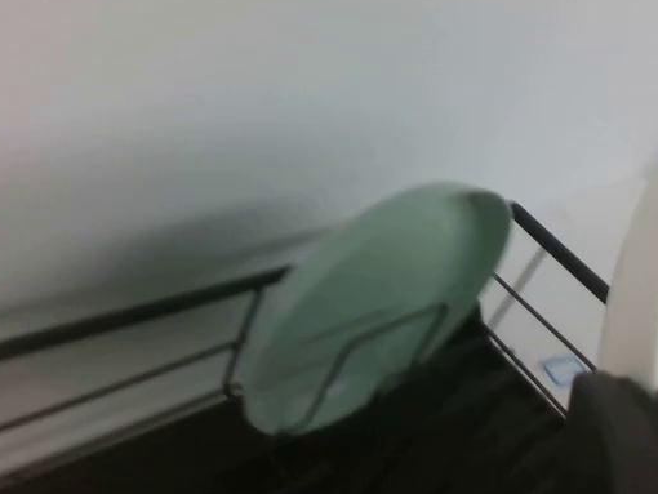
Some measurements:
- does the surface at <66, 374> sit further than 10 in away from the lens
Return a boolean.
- True
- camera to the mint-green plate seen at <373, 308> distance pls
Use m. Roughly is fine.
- Around 0.46 m.
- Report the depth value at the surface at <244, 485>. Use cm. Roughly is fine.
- Around 46 cm.
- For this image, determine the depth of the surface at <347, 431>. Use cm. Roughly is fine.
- Around 51 cm.
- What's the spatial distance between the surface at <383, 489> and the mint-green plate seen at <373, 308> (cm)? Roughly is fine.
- Around 12 cm.
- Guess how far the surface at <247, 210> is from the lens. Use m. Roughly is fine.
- Around 0.46 m.
